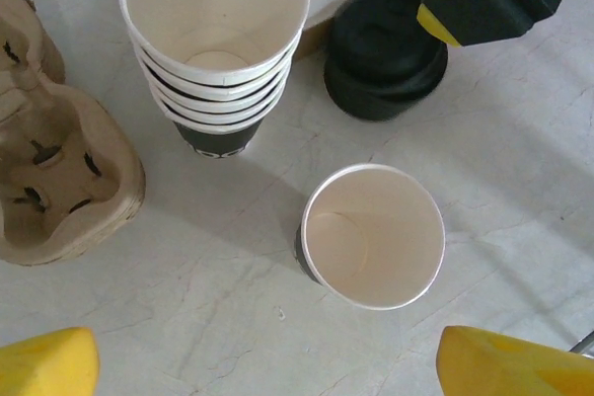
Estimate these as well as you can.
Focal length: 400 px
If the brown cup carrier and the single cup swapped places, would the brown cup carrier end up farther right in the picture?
yes
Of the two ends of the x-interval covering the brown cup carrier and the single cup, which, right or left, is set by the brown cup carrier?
left
